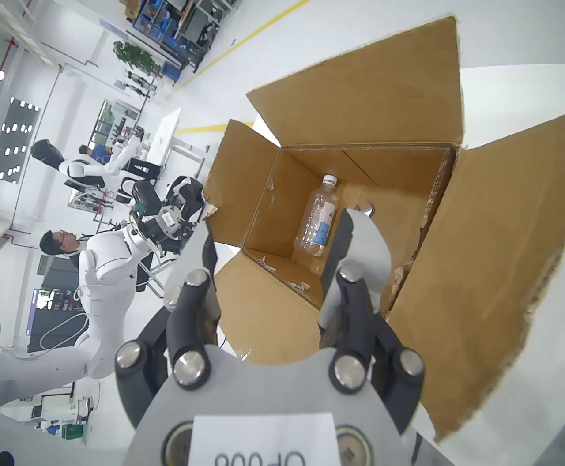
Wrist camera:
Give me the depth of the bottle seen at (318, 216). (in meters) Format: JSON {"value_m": 0.475}
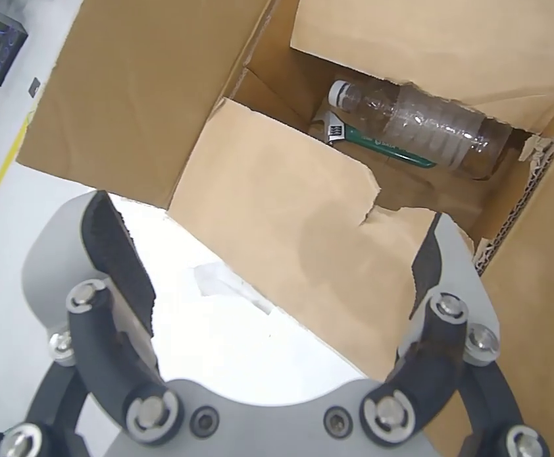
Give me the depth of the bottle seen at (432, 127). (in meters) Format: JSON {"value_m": 0.273}
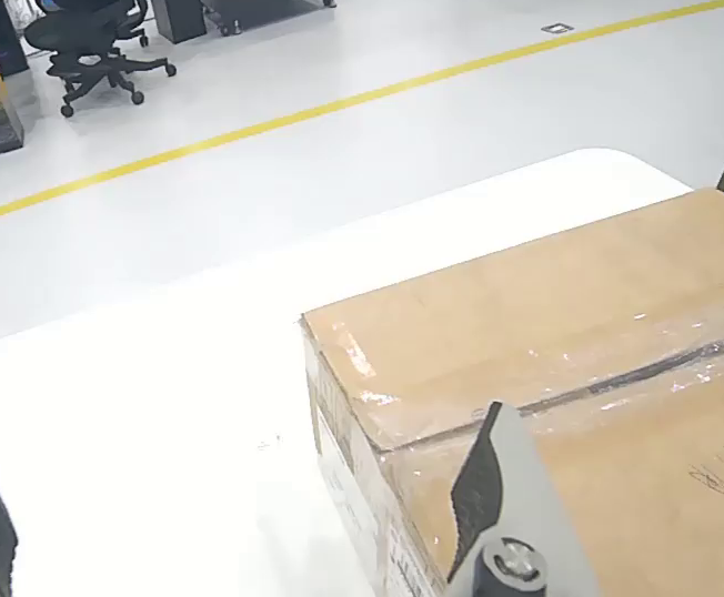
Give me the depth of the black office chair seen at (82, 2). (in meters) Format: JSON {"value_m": 2.838}
